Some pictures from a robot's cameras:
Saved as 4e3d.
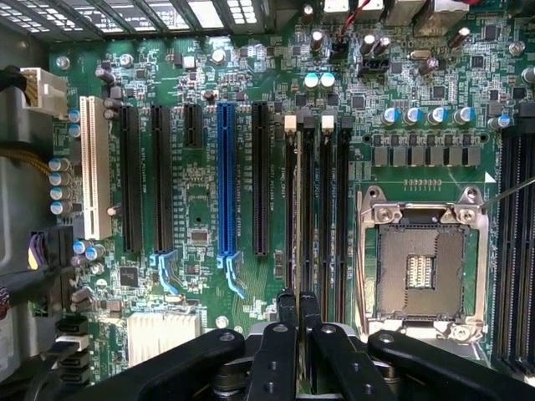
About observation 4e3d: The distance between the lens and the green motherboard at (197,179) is 20.4 cm.
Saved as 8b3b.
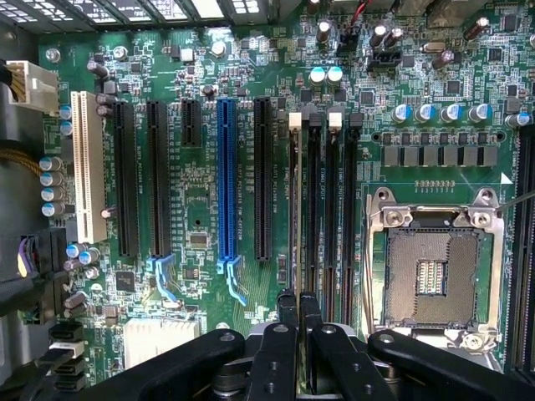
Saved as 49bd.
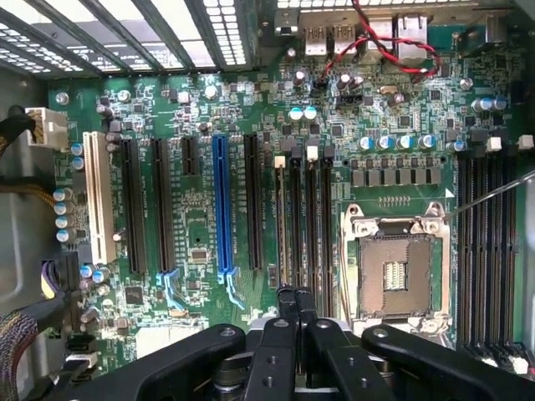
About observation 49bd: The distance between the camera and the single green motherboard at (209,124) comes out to 22.0 cm.
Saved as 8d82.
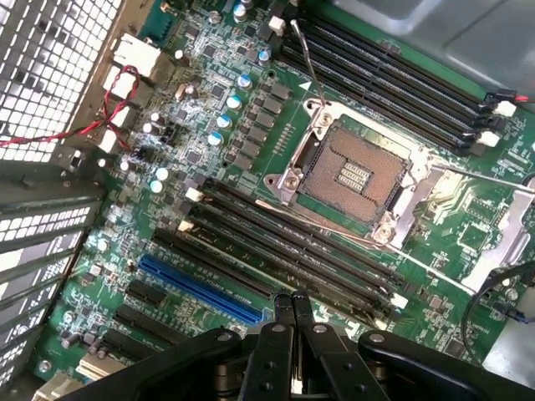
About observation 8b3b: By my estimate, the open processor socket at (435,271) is 18.5 cm from the camera.
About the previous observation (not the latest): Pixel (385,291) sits 22.6 cm from the camera.
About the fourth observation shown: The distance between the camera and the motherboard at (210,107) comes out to 21.7 cm.
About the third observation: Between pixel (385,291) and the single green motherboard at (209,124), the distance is 16.6 cm.
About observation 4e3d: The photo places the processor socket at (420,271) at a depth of 19.6 cm.
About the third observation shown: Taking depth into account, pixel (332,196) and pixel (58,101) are 19.3 cm apart.
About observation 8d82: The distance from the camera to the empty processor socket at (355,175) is 21.8 cm.
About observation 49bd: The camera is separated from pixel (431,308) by 22.6 cm.
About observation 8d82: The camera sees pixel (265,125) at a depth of 21.1 cm.
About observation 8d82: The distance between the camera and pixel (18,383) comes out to 22.9 cm.
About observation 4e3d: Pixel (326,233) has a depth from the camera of 19.6 cm.
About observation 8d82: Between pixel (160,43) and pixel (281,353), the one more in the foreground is pixel (281,353).
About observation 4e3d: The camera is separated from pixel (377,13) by 17.9 cm.
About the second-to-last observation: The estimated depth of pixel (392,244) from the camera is 22.3 cm.
